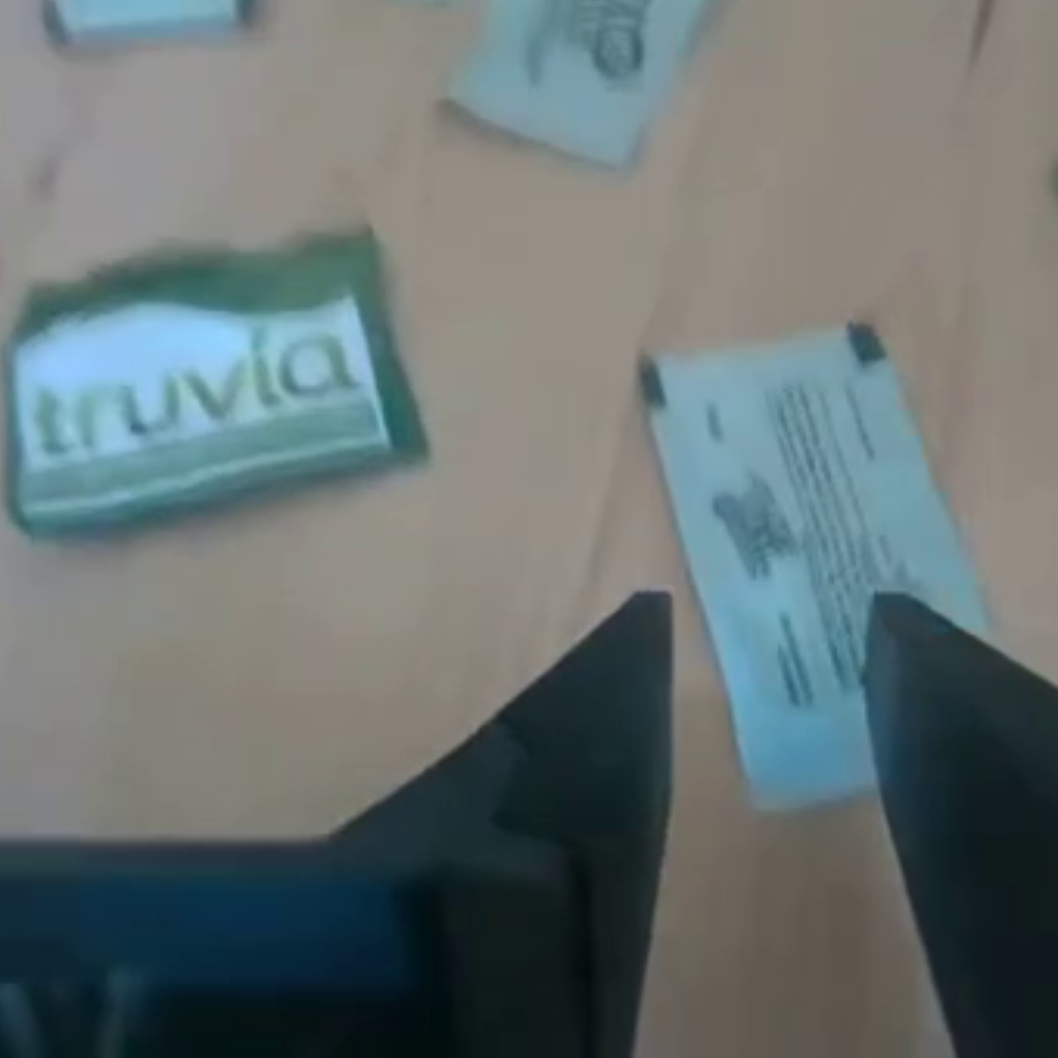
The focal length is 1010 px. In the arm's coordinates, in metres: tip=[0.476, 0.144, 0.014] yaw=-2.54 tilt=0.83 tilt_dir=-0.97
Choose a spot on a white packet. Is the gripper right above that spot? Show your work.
White packet: at (795, 574)
Where the gripper would land: (767, 703)
Error right in the picture: about 0.004 m
Error up in the picture: about 0.017 m
Picture right, in the arm's axes = (cos(yaw), sin(yaw)) = (cos(-2.54), sin(-2.54)) = (-0.824, -0.566)
Picture up, in the arm's axes = (-sin(yaw), cos(yaw)) = (0.566, -0.824)
Move = error right * picture right + error up * picture up = 0.004 * (-0.824, -0.566) + 0.017 * (0.566, -0.824) = (0.006, -0.016) m
Goal = tip + move = (0.476, 0.144) + (0.006, -0.016) = (0.482, 0.128) m
Length of the move = sqrt(0.006^2 + (-0.016)^2) = 0.017 m
Lined up (within 0.02 m)? 0.017 < 0.02, so yes
